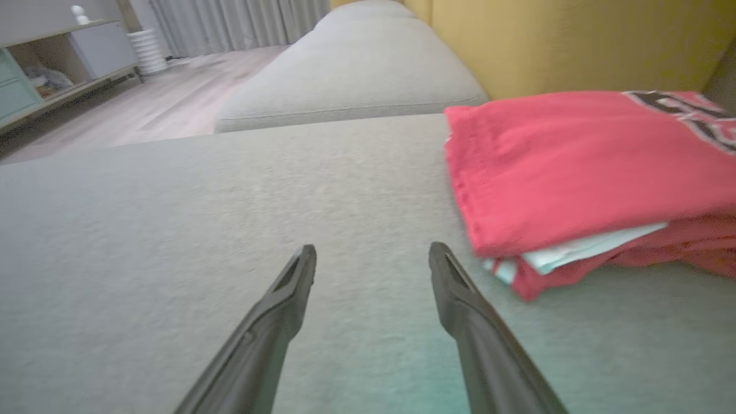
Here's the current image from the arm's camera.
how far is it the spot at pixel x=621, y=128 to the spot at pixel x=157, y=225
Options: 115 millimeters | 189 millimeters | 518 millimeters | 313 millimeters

313 millimeters

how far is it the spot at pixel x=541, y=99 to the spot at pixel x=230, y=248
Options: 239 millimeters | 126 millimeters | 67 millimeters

239 millimeters

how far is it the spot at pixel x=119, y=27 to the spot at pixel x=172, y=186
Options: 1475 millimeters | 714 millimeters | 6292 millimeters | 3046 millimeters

3046 millimeters

